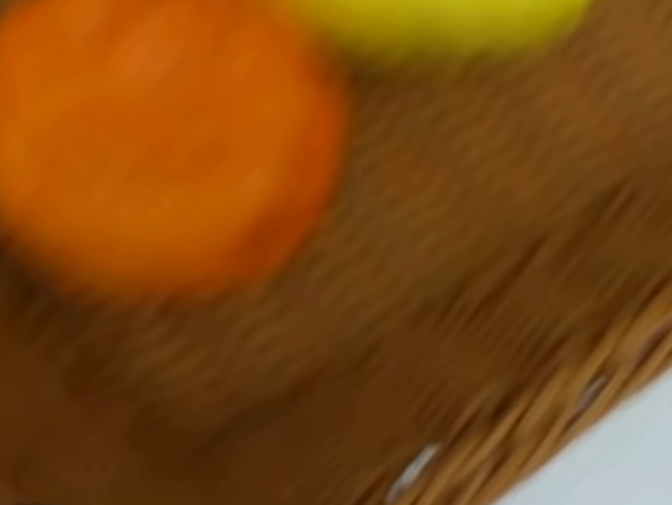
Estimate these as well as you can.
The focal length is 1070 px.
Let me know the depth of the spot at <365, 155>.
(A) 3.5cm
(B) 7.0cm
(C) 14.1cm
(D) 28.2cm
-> (D)
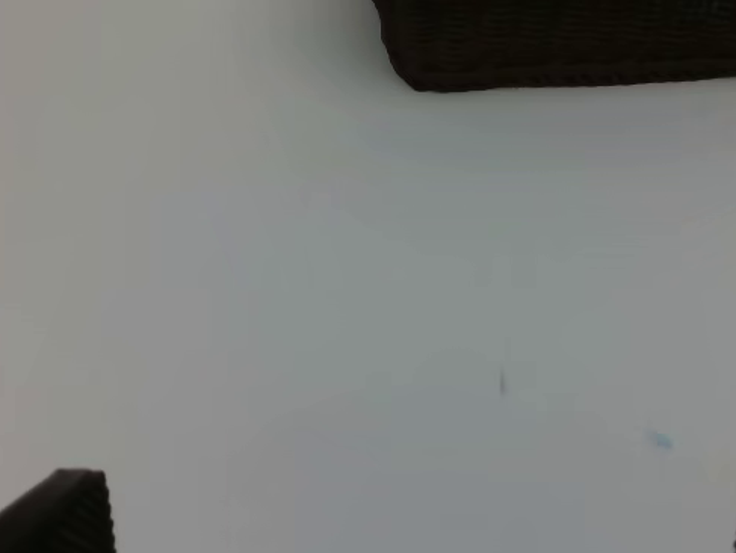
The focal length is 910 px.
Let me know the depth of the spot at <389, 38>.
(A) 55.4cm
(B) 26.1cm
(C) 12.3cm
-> (A)
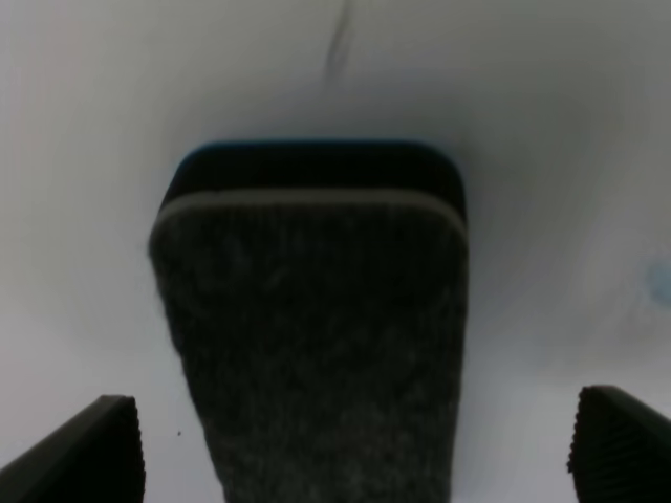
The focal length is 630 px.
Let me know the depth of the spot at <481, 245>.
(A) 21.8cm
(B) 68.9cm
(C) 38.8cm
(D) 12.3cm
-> (D)
